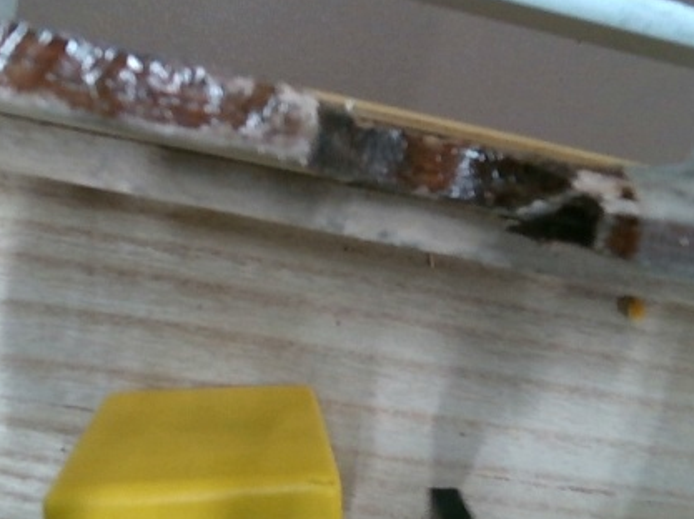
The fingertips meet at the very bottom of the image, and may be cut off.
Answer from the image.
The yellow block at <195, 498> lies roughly 6.4 cm from the fingertips.
